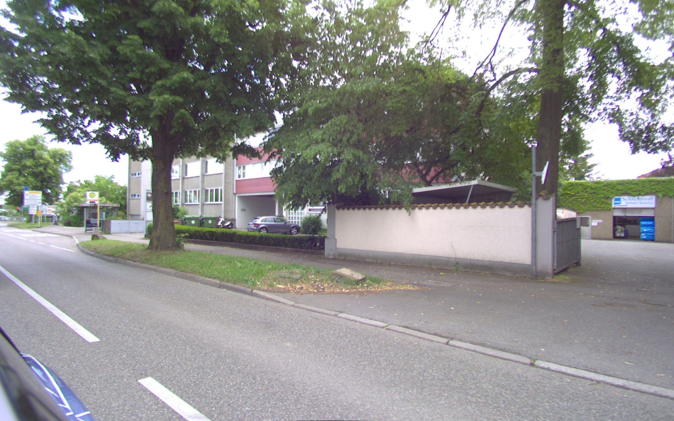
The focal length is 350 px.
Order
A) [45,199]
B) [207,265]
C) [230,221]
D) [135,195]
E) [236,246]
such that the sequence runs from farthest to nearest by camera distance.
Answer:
1. [45,199]
2. [135,195]
3. [230,221]
4. [236,246]
5. [207,265]

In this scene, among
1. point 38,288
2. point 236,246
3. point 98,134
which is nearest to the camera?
point 38,288

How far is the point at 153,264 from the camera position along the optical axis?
10.4 meters

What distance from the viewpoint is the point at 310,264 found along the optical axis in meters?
10.7

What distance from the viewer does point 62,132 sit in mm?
13554

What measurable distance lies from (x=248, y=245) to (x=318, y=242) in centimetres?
380

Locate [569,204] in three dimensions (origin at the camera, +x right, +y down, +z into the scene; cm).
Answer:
(2405, -44, 3536)

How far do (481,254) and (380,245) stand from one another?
10.0ft

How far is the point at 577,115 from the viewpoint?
9455 mm

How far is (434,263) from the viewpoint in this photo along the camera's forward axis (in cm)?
976

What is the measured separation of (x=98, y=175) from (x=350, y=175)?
59.9 m

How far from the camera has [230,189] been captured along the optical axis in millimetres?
37383

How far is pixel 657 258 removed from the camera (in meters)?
11.7

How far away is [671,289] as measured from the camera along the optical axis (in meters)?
6.76

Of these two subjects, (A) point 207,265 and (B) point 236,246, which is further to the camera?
(B) point 236,246

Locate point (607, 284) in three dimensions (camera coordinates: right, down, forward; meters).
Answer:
(5.72, 1.52, 7.27)

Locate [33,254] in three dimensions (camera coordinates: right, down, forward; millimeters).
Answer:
(-12144, 1775, 14247)

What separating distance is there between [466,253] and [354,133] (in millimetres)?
4880

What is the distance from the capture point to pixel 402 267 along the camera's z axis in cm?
985

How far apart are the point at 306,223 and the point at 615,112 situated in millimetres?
21104

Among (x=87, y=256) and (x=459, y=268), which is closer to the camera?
(x=459, y=268)

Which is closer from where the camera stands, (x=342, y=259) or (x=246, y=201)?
(x=342, y=259)

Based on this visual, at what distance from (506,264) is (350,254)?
190 inches
